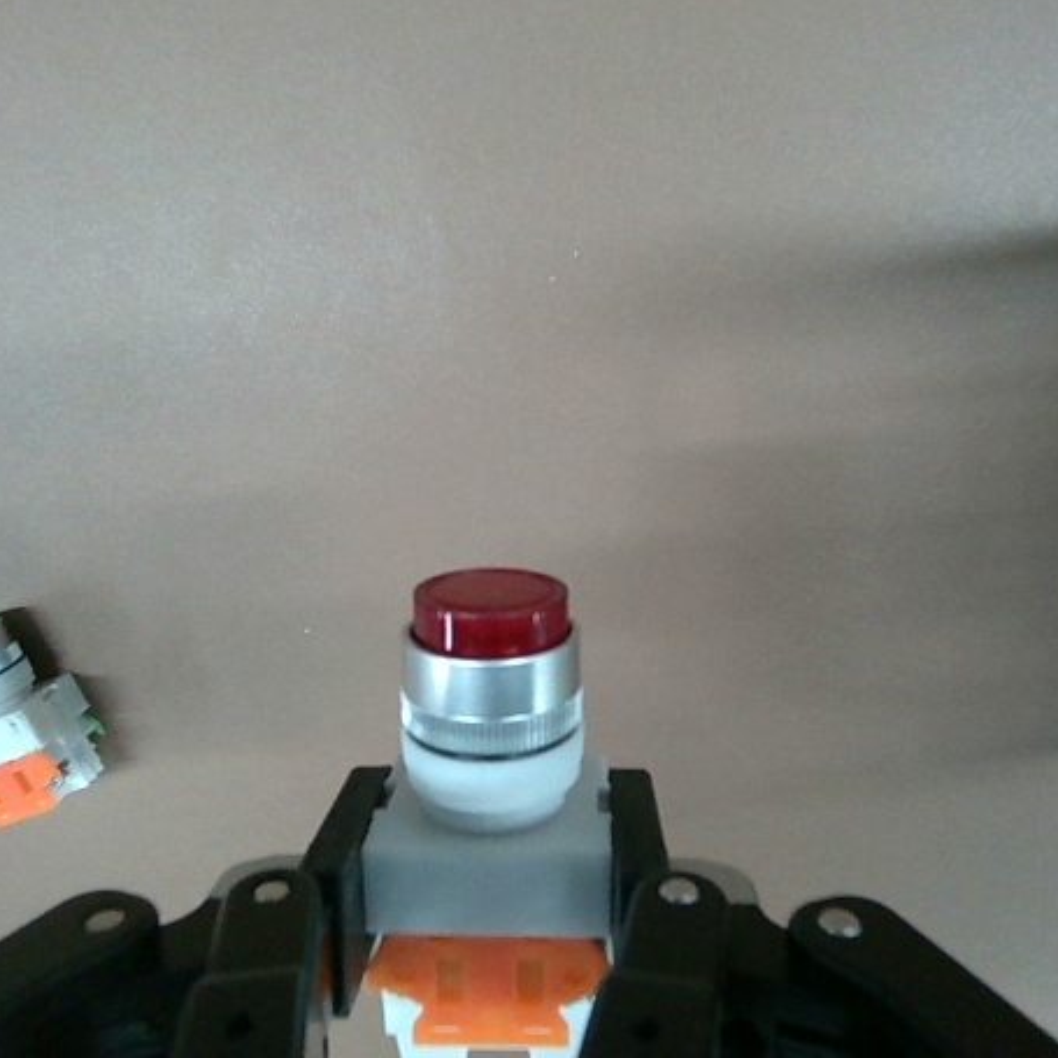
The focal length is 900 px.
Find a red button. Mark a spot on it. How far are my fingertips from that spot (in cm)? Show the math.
Where the fingertips would meet: pixel (497, 850), depth ≈ 16.4 cm
Red button: pixel (470, 615), depth ≈ 12.8 cm
Ahead = object depth - fingertip depth = 12.8 - 16.4 = -3.6 cm
Right of the fingertips ≈ -0.1 cm
Down from the fingertips ≈ -4.7 cm
Straight-line distance = √(ahead² + right² + down²) = √((-3.6)² + (-0.1)² + (-4.7)²) = 5.9 cm
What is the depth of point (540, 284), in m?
0.27
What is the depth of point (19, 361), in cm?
27.7
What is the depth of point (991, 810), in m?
0.31
